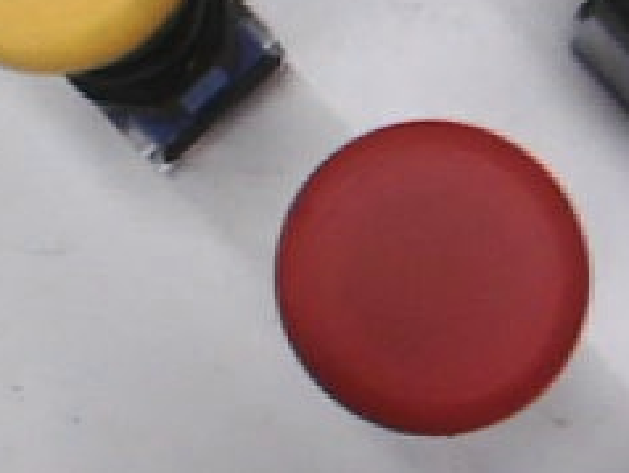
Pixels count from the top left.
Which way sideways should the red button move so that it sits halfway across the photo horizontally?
left
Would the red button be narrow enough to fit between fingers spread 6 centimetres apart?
yes
